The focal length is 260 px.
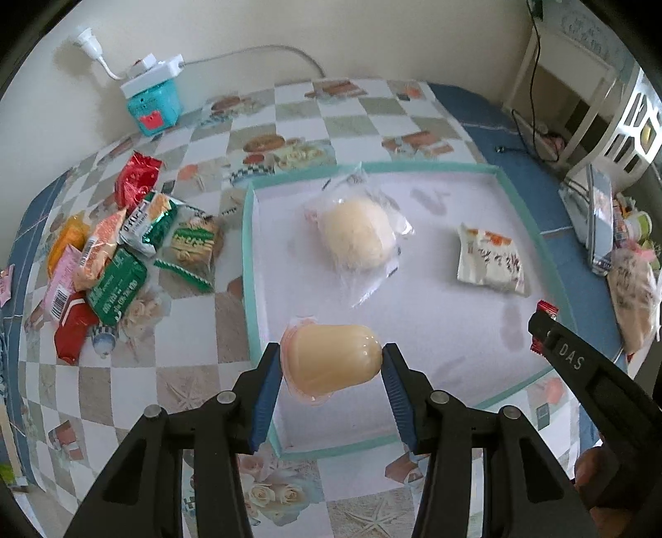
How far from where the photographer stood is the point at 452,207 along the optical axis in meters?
0.240

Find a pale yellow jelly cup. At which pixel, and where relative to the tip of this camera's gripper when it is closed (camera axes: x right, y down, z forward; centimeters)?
[329,359], offset (0.0, -0.3, -2.8)

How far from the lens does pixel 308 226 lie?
22.5 centimetres

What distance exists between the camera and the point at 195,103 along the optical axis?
0.341 meters

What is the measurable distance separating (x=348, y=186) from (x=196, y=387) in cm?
20.5

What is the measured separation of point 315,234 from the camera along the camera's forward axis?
223 millimetres

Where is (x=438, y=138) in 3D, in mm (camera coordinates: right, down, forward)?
(151, -202, 289)

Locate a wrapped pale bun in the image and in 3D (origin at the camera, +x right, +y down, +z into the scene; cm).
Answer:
(358,238), at (2.0, -3.3, 18.0)

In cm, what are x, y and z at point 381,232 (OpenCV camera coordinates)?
(3.9, -3.9, 18.5)

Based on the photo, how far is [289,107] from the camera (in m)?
0.315

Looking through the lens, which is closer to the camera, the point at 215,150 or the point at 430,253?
the point at 430,253

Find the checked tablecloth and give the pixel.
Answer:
(186, 364)

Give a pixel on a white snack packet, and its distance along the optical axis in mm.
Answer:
[490, 258], 196 mm

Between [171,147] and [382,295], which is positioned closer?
[382,295]

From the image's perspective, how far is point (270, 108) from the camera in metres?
0.315

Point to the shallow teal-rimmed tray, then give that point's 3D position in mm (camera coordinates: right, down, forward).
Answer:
(248, 265), at (-61, -14, 184)

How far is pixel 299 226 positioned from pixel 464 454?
0.211 metres

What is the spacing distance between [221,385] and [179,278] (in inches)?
4.23

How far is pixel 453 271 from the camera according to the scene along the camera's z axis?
8.33 inches

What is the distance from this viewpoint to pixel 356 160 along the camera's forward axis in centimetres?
26.4

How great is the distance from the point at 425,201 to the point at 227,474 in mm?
267

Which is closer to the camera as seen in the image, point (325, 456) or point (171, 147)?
point (325, 456)

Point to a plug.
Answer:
(142,65)
